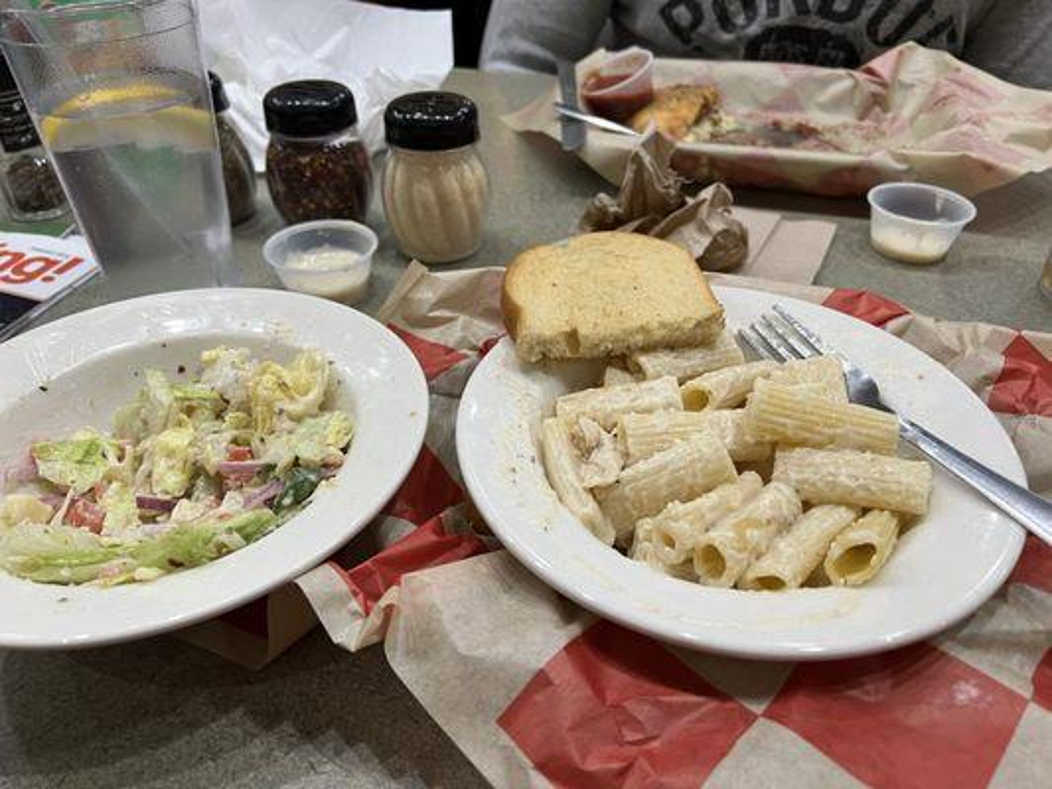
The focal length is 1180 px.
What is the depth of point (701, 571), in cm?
47.9
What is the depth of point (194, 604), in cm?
44.7
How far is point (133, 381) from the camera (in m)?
0.601
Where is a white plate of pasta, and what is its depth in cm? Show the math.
Position in the image: (743, 490)
Opposite edges: (458, 450), (1019, 529)
Apparent span = √((1019 − 458)² + (529 − 450)²) = 567 px
True span ≈ 24.1 cm
Distance from the camera = focal length × true span / apparent span = 1180 × 24.1 / 567 = 50.2 cm
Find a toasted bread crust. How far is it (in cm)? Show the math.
Position in the image: (606, 298)
Opposite edges: (502, 300), (713, 296)
Apparent span = √((713 − 502)² + (300 − 296)²) = 211 px
True span ≈ 10.7 cm
Distance from the camera = focal length × true span / apparent span = 1180 × 10.7 / 211 = 59.8 cm
